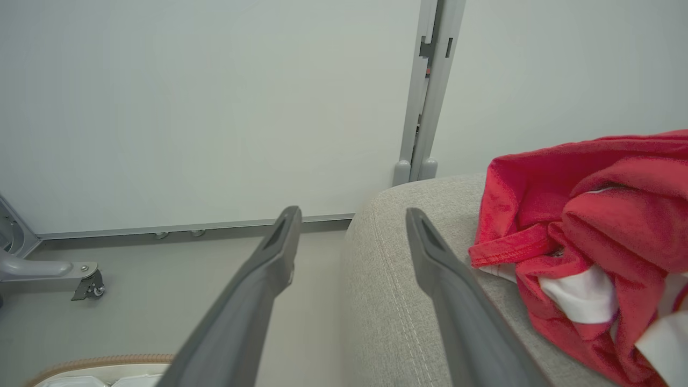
Which has the lower depth value, the spot at (266, 363) or the spot at (599, 195)? Answer: Closer: the spot at (599, 195)
For the log: distance between the spot at (348, 255) and the spot at (599, 195)? Answer: roughly 25.9 cm
How much distance separates the camera from the spot at (348, 255)? Answer: Roughly 34.8 cm.
How far is the spot at (604, 234) from where the picture was taken? Answer: 14.5 cm from the camera.
Say the depth of the spot at (436, 86). Answer: Depth: 54.2 cm.
